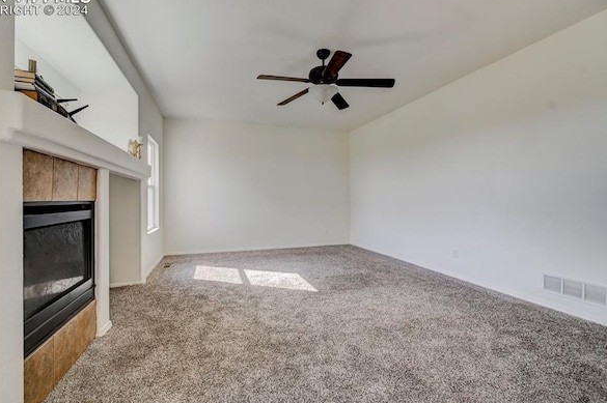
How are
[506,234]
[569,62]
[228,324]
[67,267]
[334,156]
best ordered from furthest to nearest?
[334,156]
[506,234]
[569,62]
[228,324]
[67,267]

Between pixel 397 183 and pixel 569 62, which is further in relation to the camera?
pixel 397 183

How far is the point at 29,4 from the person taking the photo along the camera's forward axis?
1759 millimetres

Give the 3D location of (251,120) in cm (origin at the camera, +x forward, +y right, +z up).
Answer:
(540, -104, 160)

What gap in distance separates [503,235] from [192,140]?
5090 mm

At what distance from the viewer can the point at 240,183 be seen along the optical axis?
18.2 ft

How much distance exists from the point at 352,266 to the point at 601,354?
2670 millimetres

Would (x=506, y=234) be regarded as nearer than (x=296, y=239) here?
Yes

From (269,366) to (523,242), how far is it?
9.65 ft

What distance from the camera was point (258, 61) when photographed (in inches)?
121

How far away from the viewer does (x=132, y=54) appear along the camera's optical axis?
9.30ft

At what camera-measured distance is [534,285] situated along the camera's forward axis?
9.66ft

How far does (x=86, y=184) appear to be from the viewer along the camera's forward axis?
1.82 m

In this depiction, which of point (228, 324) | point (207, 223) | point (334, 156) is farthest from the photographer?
point (334, 156)

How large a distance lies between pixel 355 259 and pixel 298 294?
2037 millimetres

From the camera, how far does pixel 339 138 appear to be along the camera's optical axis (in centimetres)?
635

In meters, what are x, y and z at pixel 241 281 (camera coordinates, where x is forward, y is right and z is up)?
(3.49, -0.80, -1.02)

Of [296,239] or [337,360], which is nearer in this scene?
[337,360]

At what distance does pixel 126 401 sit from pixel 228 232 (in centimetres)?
414

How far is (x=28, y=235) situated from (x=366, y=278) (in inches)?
132

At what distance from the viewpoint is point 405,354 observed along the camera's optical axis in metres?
1.90

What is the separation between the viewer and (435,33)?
264cm

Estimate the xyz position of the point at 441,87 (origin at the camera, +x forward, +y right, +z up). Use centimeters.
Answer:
(397, 194, 161)
